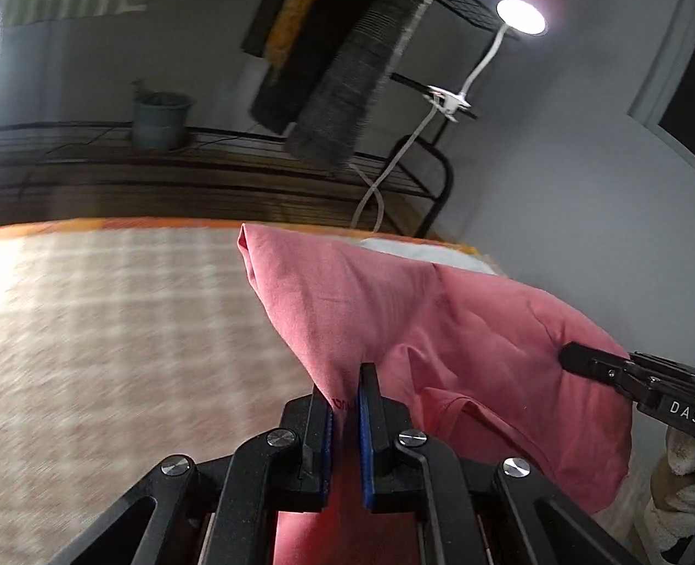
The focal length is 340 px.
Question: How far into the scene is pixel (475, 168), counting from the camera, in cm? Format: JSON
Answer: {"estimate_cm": 128.5}

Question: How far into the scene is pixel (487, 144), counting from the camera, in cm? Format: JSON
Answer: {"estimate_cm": 121.7}

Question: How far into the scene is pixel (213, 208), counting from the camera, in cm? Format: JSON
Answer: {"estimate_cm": 95.1}

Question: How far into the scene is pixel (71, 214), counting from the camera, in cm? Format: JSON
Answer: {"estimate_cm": 67.6}

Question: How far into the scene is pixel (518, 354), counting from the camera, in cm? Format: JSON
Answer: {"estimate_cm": 18.5}

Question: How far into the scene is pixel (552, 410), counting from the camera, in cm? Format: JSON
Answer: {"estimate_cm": 17.7}

